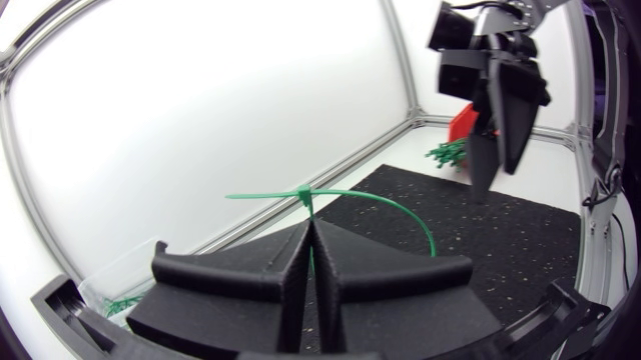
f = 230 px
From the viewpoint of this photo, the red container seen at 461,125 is 535 mm away.
